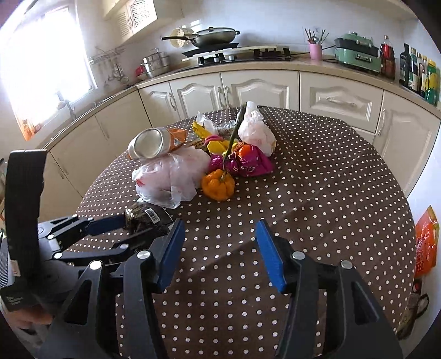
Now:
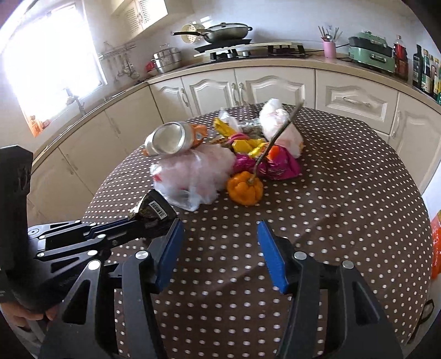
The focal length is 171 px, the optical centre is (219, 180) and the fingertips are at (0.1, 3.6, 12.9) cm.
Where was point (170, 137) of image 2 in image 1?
[150, 142]
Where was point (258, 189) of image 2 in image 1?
[229, 185]
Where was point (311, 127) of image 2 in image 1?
[288, 127]
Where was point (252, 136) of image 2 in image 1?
[227, 138]
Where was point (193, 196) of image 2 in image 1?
[174, 195]
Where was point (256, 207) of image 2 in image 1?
[228, 202]
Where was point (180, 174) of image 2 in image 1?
[160, 175]
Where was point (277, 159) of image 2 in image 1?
[248, 157]
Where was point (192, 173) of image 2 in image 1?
[171, 174]
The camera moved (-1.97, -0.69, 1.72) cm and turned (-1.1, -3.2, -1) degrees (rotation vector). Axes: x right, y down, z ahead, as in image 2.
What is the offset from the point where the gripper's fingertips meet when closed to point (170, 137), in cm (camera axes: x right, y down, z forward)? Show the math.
Match in image 1: (150, 142)
Lens distortion: small
With the camera's turn undone = (150, 142) rotated by (1.1, 3.2, 1) degrees = (161, 138)
Disparity in x = 161 - 170 = -9 px, too small to triangulate
Depth ≈ 20.7 cm
Right of the camera ≈ -6.2 cm
Down from the camera ≈ -5.5 cm
From the fingertips = (right, down, depth) - fingertips = (-6.2, -5.5, 20.7) - (0.1, 3.6, 12.9) = (-6.3, -9.1, 7.8) cm
Between the fingers? no
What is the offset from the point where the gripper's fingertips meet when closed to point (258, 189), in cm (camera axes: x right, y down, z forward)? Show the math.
Match in image 1: (229, 185)
Lens distortion: small
With the camera's turn undone = (229, 185) rotated by (1.1, 3.2, 1) degrees = (239, 182)
Disparity in x = 239 - 258 = -19 px
Pixels from centre = 239 - 219 = 20 px
Depth = (focal length * move right - pixels from centre * move ahead) / disparity = (171 * (-1.97) - 20 * 1.72) / (-19) = (-336.87 - 34.4) / (-19) = -371.27 / (-19) = 19.5 cm
Right of the camera = (x - centre x) * depth / focal length = (258 - 219) * 19.5 / 171 = 4.4 cm
Down from the camera = (y - centre y) * depth / focal length = (189 - 180) * 19.5 / 171 = 1.0 cm
From the fingertips = (right, down, depth) - fingertips = (4.4, 1.0, 19.5) - (0.1, 3.6, 12.9) = (4.3, -2.6, 6.6) cm
Between the fingers? no
